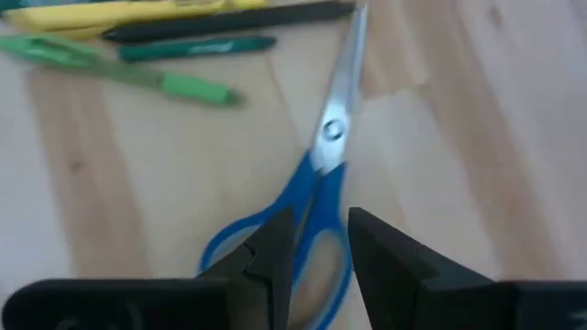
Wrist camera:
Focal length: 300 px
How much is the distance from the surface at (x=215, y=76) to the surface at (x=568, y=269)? 23.2 cm
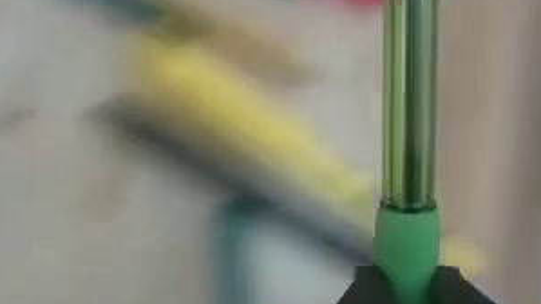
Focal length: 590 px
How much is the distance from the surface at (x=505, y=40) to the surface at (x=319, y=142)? 8.9 cm
